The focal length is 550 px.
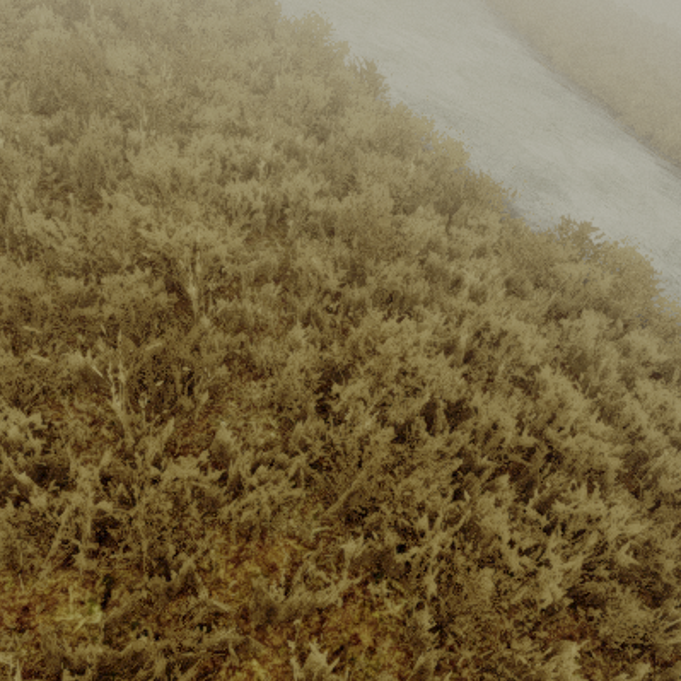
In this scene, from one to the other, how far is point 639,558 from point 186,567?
2918mm

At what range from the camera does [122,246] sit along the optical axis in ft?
14.8

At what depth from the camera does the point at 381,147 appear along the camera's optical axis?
7164 mm

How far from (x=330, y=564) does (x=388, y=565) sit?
356 mm

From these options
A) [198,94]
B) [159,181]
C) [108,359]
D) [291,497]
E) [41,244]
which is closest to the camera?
[291,497]

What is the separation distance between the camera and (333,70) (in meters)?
7.93

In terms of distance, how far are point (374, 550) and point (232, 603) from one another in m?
0.85

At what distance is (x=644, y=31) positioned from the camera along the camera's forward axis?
23745 mm

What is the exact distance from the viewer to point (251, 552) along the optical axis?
10.6 feet

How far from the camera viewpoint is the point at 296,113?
273 inches

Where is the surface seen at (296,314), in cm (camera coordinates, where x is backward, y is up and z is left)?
(-475, 21, 36)

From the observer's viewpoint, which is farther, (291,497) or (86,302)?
(86,302)

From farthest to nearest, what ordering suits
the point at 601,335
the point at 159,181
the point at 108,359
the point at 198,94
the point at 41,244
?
the point at 198,94 > the point at 601,335 > the point at 159,181 > the point at 41,244 > the point at 108,359

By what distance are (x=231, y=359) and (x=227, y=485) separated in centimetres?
119

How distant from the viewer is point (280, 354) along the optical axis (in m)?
3.88

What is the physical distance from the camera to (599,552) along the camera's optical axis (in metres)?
3.51

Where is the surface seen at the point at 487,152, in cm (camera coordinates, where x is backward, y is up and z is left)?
(-924, 317, -252)

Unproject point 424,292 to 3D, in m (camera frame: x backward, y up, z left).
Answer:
(-5.19, 0.45, -0.82)

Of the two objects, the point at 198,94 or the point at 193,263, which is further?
the point at 198,94

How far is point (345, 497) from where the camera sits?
341 cm

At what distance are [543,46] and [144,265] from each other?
15.9 m

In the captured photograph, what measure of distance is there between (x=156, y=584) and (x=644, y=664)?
2914 mm

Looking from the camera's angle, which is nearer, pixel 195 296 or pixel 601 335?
pixel 195 296
